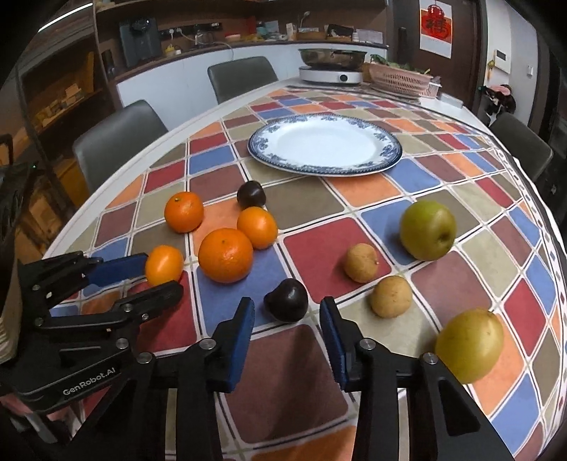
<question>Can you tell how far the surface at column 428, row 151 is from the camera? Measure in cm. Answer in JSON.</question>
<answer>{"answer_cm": 27.7}</answer>
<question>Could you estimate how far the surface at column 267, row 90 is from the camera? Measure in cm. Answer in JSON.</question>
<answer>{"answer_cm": 59.2}</answer>
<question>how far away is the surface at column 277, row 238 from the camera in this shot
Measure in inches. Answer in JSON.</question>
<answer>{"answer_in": 7.2}</answer>
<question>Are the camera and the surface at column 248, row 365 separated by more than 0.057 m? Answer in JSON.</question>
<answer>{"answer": true}</answer>
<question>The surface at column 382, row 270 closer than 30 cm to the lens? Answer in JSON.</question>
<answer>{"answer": true}</answer>
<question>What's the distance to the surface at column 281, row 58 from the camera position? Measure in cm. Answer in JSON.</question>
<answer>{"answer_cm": 134.1}</answer>
